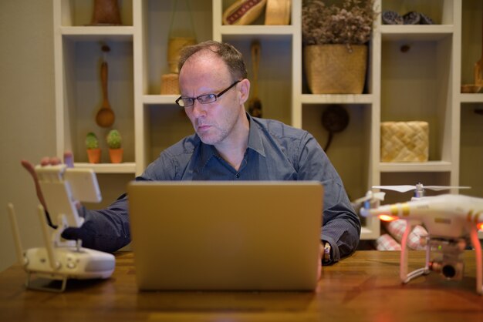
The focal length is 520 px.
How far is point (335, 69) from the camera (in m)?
2.686
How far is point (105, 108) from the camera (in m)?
2.914
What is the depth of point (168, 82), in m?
2.750
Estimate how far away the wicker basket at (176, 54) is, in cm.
280.1
